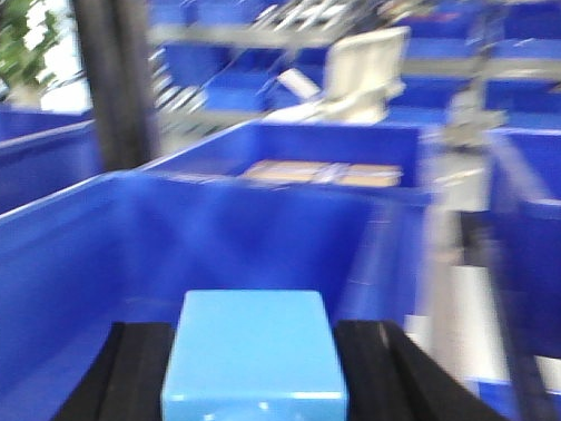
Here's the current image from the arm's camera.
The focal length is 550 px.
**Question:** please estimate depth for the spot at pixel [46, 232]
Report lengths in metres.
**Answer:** Maybe 0.504 metres.

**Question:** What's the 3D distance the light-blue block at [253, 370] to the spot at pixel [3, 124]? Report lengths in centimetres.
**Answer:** Looks like 119.4 centimetres.

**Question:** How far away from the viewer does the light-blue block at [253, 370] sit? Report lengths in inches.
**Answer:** Approximately 3.8 inches.

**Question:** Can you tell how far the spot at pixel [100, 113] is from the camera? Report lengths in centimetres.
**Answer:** The spot at pixel [100, 113] sits about 87.8 centimetres away.

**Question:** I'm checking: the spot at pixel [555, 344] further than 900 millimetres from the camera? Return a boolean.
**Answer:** False

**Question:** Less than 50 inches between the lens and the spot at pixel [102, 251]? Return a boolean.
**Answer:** True

